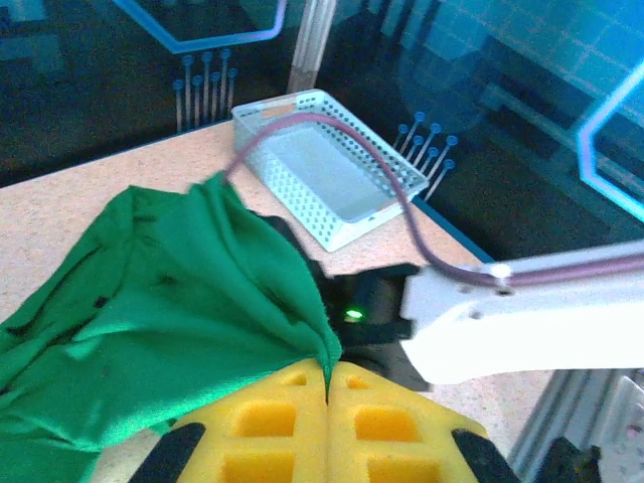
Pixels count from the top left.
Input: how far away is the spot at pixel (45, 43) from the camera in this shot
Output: 47.4 centimetres
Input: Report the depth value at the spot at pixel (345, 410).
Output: 6.8 centimetres
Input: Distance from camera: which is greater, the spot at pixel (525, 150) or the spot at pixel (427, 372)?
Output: The spot at pixel (525, 150)
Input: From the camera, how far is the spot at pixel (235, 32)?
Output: 65.6 centimetres
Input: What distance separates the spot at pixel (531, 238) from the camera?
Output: 64.5 centimetres
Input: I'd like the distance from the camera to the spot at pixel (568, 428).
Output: 52.0 centimetres
